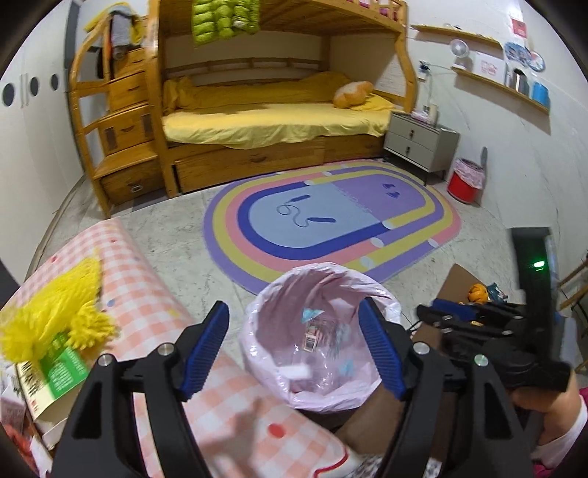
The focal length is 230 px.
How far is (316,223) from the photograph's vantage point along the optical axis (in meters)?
0.99

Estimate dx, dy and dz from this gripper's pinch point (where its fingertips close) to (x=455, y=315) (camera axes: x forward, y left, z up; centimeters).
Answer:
(3.1, -14.9, -2.6)

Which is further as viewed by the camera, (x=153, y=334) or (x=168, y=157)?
(x=168, y=157)

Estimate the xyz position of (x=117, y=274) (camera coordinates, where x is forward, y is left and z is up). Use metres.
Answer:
(0.224, 0.225, -0.033)

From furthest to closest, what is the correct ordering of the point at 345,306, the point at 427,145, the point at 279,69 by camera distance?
the point at 279,69 > the point at 427,145 > the point at 345,306

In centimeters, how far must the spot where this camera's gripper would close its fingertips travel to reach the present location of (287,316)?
35.2

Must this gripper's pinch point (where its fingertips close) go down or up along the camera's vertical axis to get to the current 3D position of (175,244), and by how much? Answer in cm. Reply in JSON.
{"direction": "up", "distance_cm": 5.2}

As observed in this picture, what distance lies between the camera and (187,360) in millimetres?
69

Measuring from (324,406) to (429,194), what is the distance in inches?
57.31

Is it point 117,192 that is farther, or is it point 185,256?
point 117,192

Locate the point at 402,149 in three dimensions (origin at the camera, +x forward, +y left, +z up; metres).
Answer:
(1.405, -0.800, 0.723)

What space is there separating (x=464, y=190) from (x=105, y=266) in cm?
178.7

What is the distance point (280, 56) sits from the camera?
1.91 m

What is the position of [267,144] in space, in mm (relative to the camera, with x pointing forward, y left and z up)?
(1164, 144, 580)

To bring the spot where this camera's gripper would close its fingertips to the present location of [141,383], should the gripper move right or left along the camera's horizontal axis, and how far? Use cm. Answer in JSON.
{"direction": "left", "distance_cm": 5.6}

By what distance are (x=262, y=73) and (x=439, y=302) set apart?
2747 millimetres

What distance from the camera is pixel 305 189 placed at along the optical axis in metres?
1.20

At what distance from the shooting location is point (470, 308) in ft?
0.56

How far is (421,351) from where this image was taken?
69mm

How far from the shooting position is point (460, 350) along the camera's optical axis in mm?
109

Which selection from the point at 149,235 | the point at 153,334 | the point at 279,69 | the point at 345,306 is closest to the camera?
the point at 153,334

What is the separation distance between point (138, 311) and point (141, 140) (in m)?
1.42

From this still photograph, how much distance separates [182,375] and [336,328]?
468 mm

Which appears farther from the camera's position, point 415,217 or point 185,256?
point 415,217

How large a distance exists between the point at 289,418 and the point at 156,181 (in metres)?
1.38

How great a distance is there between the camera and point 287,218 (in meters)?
1.01

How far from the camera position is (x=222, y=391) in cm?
15.3
